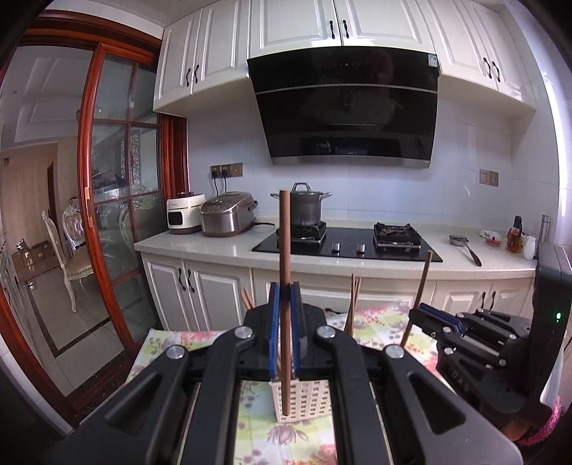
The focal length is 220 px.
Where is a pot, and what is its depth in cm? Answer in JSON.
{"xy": [304, 204], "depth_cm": 98.2}
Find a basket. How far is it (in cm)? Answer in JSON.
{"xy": [308, 396], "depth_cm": 26.7}
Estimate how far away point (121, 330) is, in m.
1.045
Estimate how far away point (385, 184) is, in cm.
117.1
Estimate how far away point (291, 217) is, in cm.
102.0
